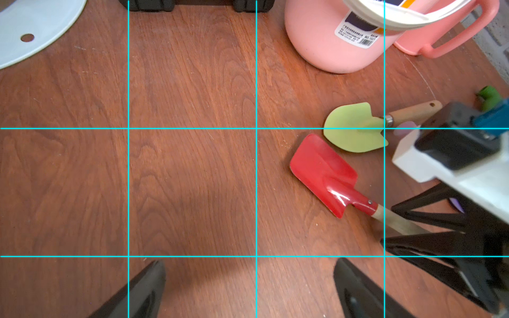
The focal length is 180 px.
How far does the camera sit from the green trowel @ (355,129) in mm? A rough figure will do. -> 264 millimetres.
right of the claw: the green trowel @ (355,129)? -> Yes.
